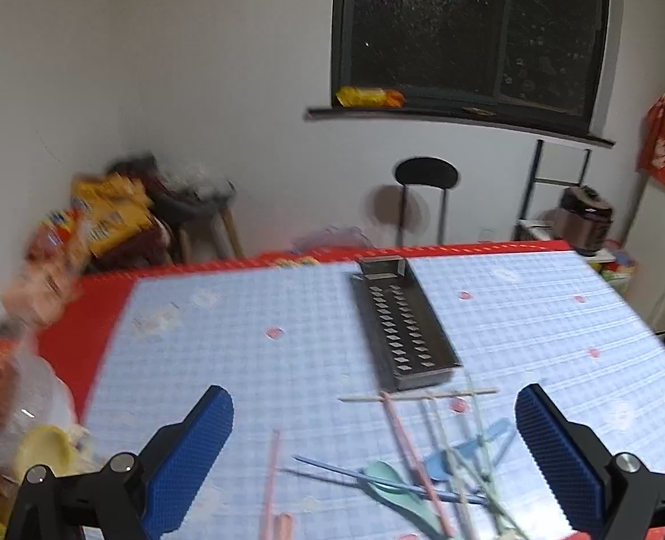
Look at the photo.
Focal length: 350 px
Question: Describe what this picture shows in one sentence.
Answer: A gripper with two blue-padded fingers faces a table with a checked cloth, holding a dark slotted tray and a scatter of spoons and sticks, in a room with a dark window and a black chair.

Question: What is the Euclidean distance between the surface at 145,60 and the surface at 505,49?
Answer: 151.2 centimeters

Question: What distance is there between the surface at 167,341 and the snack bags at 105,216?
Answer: 55.8 centimeters

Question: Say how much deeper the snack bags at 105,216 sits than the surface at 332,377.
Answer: 36.7 centimeters

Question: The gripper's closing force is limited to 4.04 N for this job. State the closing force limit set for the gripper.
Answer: The closing force limit is 4.04 N.

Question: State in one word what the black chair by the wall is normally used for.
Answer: Sitting

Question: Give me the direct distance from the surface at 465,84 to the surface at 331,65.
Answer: 61.8 centimeters

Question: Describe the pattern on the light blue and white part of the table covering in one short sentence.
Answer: It has a checked pattern with scattered round spots.

